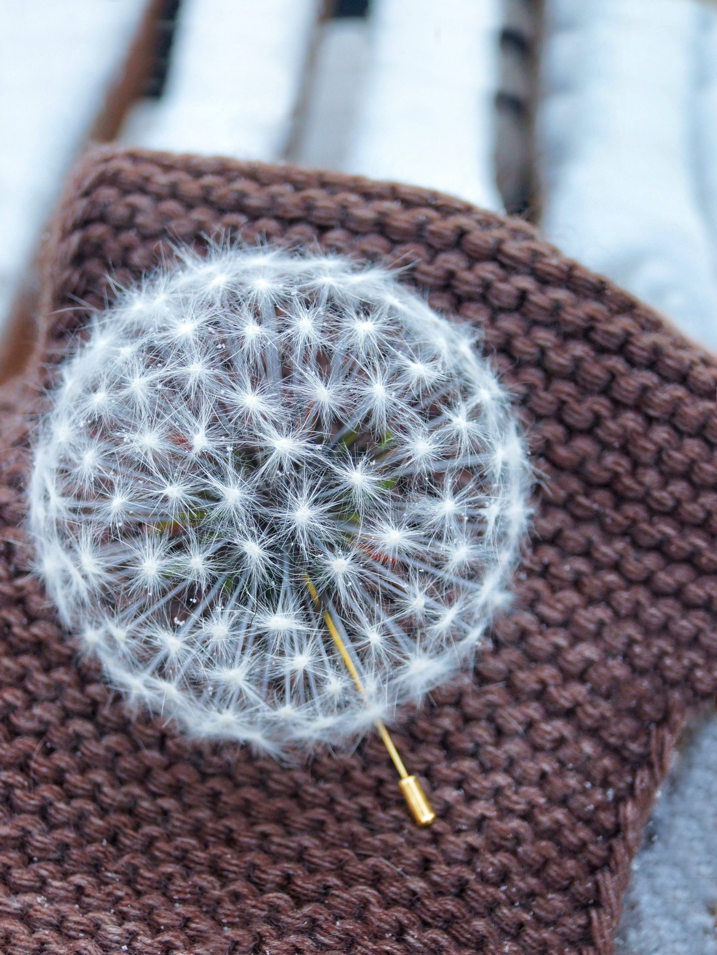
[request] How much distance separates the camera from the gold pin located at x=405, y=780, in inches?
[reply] 3.9 in
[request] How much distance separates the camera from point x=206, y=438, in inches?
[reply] 3.6 in
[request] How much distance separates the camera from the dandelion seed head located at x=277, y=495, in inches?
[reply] 3.6 in
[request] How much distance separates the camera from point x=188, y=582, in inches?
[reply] 3.6 in
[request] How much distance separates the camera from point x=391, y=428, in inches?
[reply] 3.7 in
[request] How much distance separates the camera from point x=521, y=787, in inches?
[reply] 4.1 in
